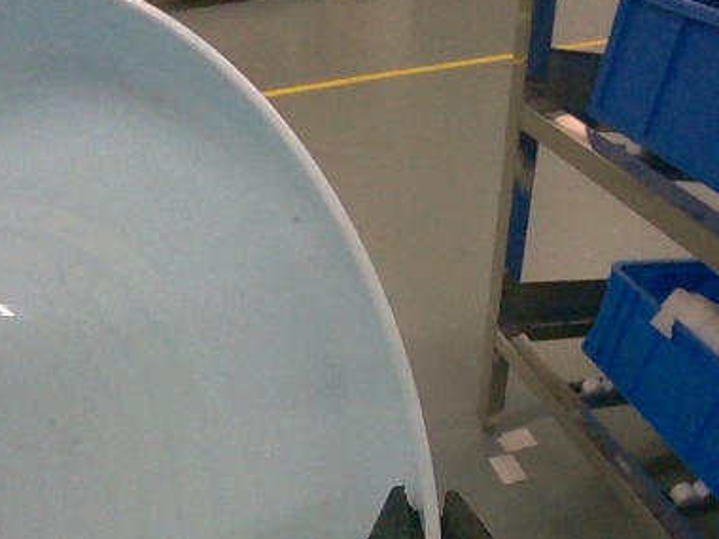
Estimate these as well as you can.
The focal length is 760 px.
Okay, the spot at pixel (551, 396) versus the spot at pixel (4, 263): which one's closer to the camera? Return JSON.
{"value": "spot at pixel (4, 263)"}
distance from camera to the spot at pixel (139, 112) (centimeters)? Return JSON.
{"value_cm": 12.4}
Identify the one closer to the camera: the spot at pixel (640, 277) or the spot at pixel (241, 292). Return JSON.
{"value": "spot at pixel (241, 292)"}
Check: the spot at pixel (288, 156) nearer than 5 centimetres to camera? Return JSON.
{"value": false}
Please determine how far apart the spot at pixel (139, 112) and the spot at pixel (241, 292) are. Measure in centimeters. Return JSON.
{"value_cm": 3.4}
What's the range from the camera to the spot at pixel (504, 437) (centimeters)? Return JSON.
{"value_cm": 149.6}
